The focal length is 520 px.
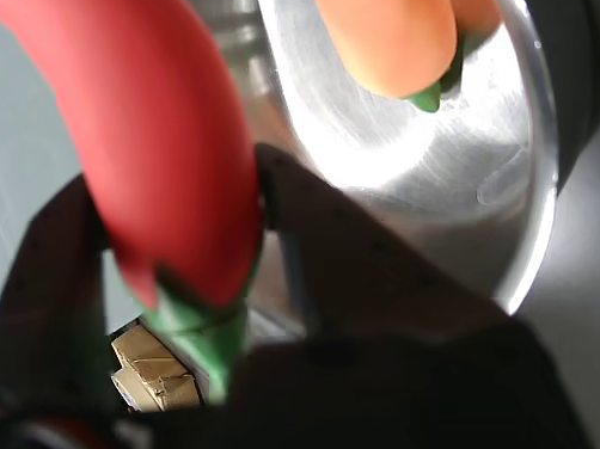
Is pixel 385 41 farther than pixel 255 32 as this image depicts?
No

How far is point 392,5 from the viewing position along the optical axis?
143 millimetres

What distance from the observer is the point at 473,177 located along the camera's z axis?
0.22 m

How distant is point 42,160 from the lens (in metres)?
0.43

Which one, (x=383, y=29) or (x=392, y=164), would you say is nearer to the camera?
(x=383, y=29)

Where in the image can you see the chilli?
(129, 94)

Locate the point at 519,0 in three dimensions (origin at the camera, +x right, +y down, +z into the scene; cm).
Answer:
(4.2, -4.2, 8.3)

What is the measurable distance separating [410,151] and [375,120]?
0.02 metres

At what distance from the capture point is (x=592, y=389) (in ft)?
0.77

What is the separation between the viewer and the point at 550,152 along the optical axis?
0.10 m

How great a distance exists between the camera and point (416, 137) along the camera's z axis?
9.27 inches

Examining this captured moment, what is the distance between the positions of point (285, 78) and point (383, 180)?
0.07 metres

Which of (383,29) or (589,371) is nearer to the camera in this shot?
(383,29)

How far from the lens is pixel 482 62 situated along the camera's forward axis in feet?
0.63

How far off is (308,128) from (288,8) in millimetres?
65

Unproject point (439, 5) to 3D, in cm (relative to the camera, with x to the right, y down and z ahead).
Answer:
(4.6, -7.0, 14.9)

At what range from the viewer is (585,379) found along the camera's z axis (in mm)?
235

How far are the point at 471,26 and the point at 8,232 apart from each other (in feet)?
1.39
